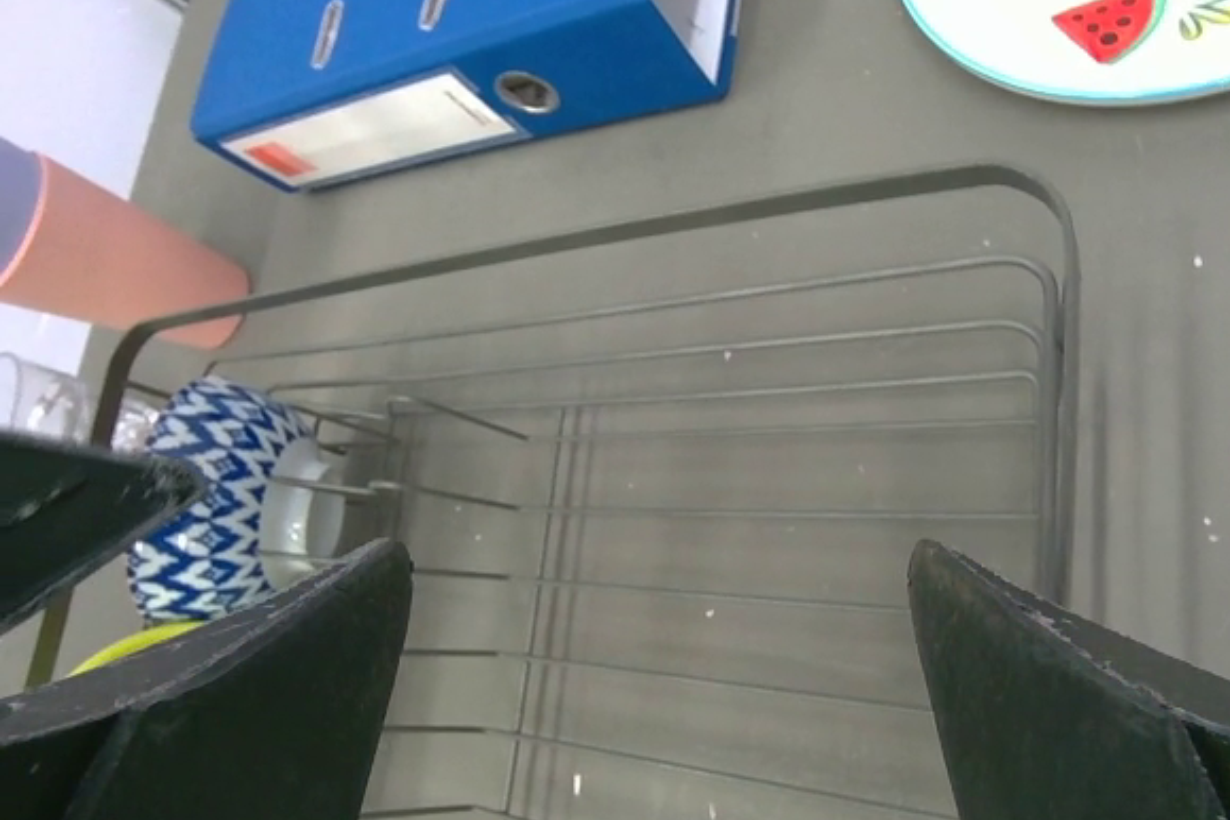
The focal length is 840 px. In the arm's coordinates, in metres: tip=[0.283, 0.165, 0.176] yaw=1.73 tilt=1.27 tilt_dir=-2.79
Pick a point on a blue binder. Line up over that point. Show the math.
Blue binder: pixel (374, 52)
Going straight down, the gripper lands at: (910, 646)
Offset right in the image: about -0.207 m
Offset up in the image: about 0.281 m
Image right, in the arm's axes = (cos(yaw), sin(yaw)) = (cos(1.73), sin(1.73)) = (-0.159, 0.987)
Image up, in the arm's axes = (-sin(yaw), cos(yaw)) = (-0.987, -0.159)
Move = offset right * image right + offset up * image up = -0.207 * (-0.159, 0.987) + 0.281 * (-0.987, -0.159) = (-0.244, -0.249) m
Goal = tip + move = (0.283, 0.165) + (-0.244, -0.249) = (0.039, -0.084) m
Distance to move = sqrt((-0.244)^2 + (-0.249)^2) = 0.349 m
Already lined up (within 0.02 m)? 0.349 >= 0.02, so no
